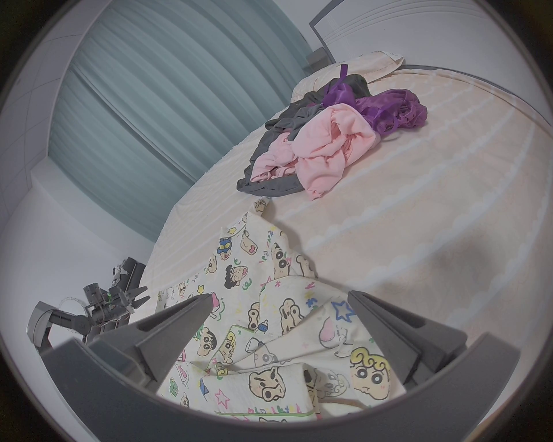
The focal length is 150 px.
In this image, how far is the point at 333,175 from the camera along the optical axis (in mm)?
232

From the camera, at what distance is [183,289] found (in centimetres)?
34.4

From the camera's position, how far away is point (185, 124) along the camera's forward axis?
1.12 metres

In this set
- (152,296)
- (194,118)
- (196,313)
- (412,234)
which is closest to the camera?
(196,313)

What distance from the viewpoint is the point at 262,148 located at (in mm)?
417

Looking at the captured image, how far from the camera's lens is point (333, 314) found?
12.7cm

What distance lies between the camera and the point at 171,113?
1024 mm

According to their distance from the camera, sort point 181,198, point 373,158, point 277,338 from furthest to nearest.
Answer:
point 181,198, point 373,158, point 277,338

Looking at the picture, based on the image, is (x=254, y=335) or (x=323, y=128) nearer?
(x=254, y=335)

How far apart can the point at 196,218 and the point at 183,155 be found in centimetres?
114.7

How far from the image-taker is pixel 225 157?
1.03m

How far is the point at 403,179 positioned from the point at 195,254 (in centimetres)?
52.1

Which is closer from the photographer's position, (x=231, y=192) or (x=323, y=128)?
(x=323, y=128)

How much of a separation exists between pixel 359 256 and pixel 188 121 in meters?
1.65

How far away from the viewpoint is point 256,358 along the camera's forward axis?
0.495ft

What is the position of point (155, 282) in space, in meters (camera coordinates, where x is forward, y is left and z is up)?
(0.549, 0.566, -0.289)

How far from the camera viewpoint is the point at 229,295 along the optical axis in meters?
0.24

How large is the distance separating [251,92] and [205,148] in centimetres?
69.2

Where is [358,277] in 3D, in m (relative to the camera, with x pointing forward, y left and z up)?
(0.145, -0.090, -0.062)

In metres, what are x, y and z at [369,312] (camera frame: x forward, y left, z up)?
(0.062, -0.049, -0.047)

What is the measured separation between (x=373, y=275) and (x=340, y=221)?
3.37 inches

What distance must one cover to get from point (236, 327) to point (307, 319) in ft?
0.38
